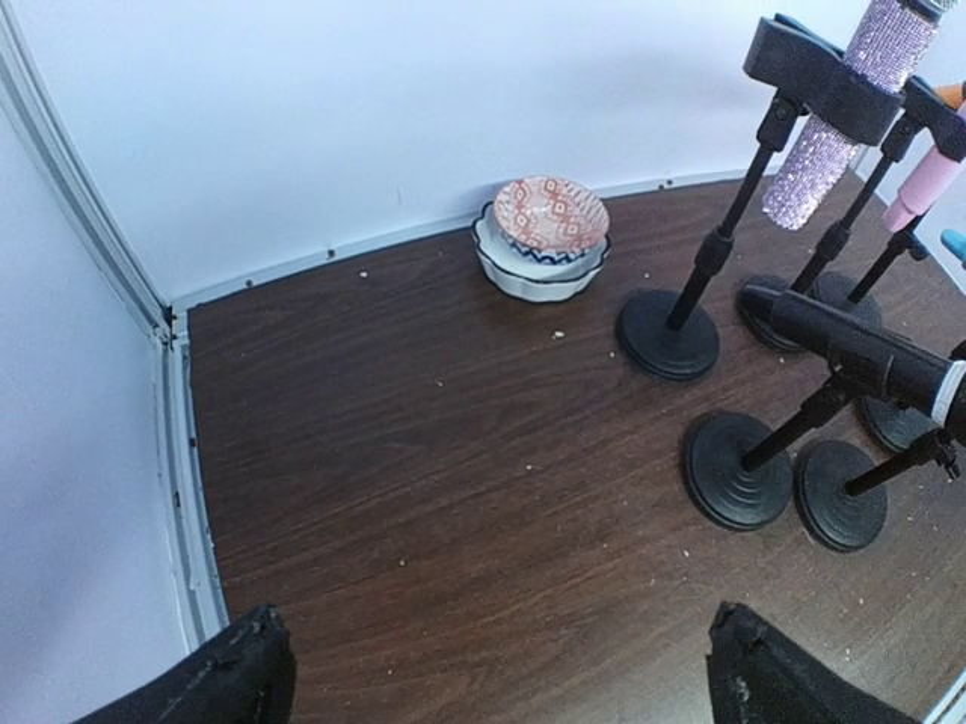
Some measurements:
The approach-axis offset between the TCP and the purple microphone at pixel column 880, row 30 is 17.4cm.
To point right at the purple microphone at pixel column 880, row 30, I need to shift 20.3cm right and 18.4cm up.
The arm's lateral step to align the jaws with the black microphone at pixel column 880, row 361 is 21.5cm right.
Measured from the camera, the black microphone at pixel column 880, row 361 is 23.2cm away.
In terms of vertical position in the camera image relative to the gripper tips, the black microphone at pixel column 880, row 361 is further up.
